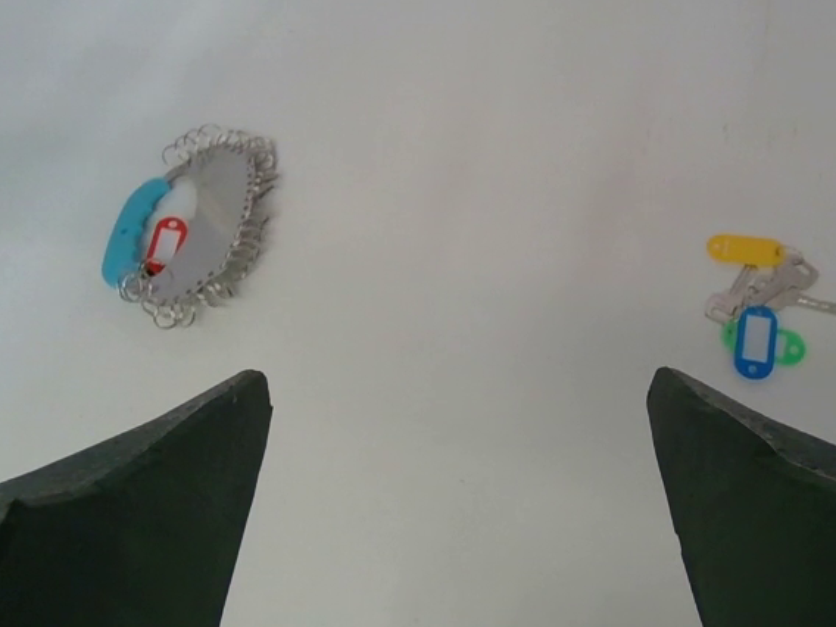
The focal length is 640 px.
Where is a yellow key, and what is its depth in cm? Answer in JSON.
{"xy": [742, 248], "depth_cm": 42.4}
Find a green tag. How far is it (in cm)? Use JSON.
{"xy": [791, 348], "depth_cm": 38.3}
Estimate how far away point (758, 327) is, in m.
0.389
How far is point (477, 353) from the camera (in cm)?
41.4
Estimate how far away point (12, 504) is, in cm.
7.2
